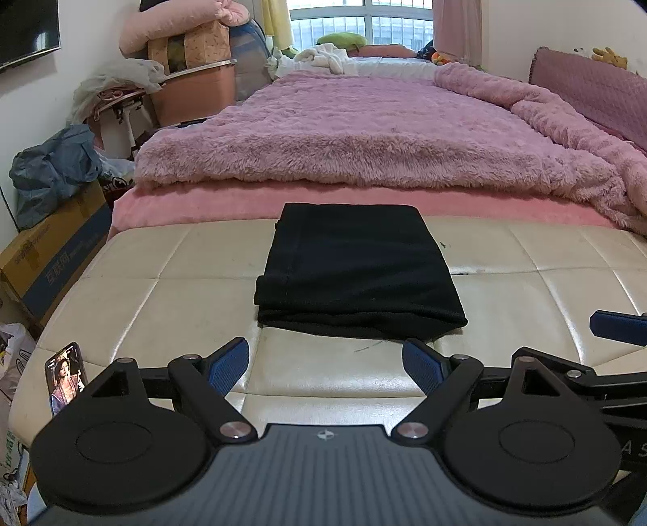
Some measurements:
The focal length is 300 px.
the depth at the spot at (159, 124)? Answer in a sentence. The depth is 167.9 cm.
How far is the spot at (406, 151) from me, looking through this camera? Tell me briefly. 53.3 cm from the camera.
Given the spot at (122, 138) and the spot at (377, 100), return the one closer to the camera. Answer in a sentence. The spot at (377, 100) is closer to the camera.
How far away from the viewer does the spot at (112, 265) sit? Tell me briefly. Estimated at 47.4 cm.
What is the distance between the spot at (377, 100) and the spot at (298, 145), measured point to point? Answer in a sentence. It's about 71.0 cm.
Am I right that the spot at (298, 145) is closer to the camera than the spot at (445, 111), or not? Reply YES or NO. YES
